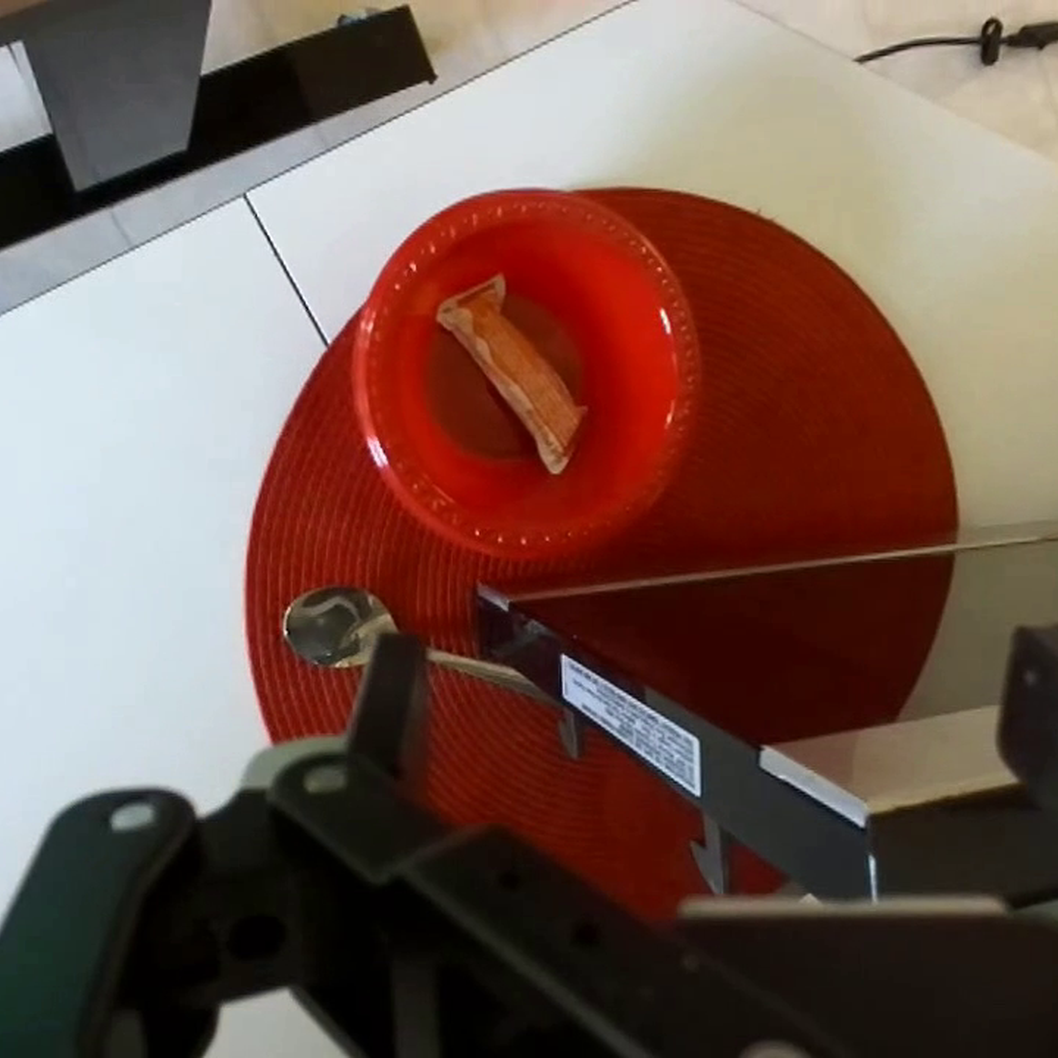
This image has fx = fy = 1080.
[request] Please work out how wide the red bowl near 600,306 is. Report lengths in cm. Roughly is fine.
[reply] About 15 cm.
